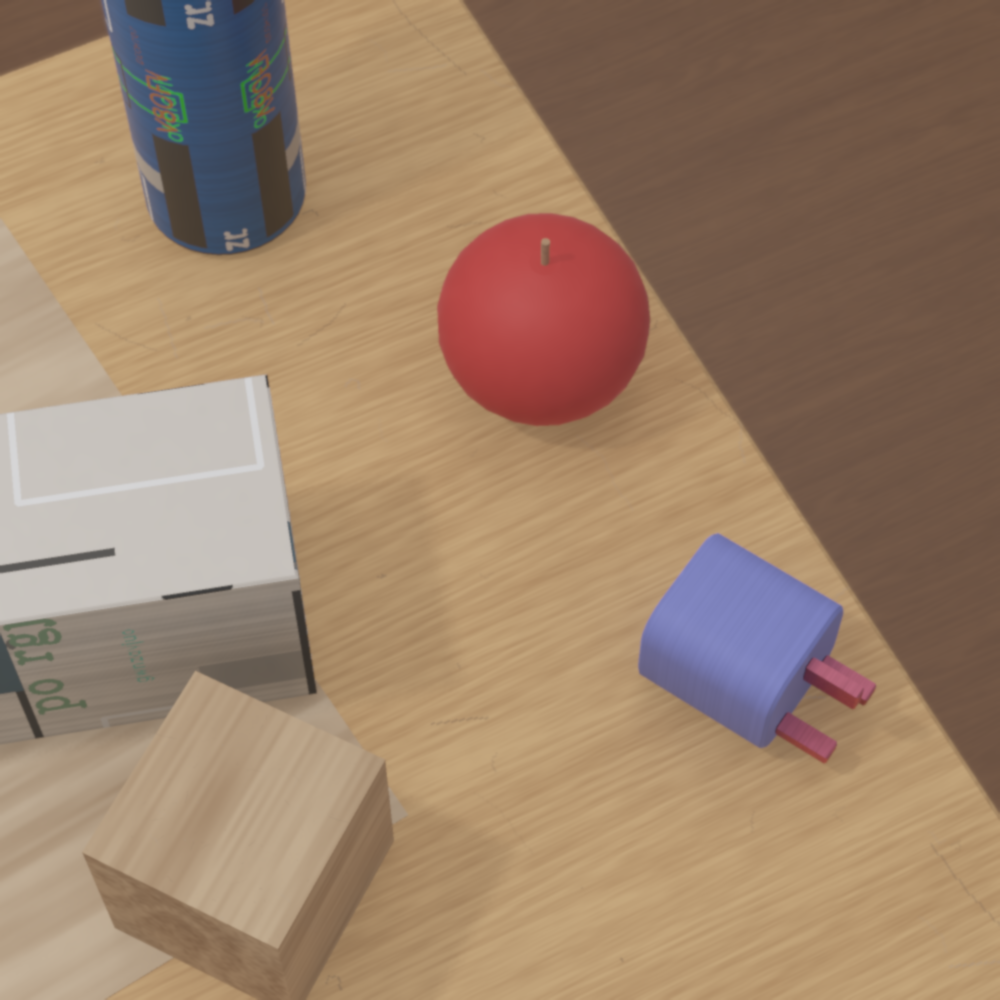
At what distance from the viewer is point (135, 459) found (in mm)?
632

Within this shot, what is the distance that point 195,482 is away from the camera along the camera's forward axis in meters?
0.628

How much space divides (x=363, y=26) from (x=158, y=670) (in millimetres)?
269

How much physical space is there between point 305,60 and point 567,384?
185mm

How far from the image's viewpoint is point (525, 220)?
2.283 feet

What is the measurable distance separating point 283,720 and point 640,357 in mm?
168

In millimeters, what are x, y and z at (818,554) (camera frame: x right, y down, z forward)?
(96, 16, 701)

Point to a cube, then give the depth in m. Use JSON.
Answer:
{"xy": [243, 841], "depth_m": 0.594}

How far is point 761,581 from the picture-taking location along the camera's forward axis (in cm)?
65.3

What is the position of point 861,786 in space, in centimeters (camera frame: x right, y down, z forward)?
(10.4, 8.2, 66.4)

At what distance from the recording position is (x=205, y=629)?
63.0 cm

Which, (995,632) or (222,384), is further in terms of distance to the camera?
(995,632)

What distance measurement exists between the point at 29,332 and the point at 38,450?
0.386 ft

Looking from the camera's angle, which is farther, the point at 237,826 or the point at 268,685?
the point at 268,685

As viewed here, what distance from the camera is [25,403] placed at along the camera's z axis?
728 mm

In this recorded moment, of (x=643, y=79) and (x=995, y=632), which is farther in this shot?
(x=643, y=79)

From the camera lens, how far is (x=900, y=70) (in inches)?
75.34

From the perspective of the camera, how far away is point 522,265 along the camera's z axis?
682 millimetres
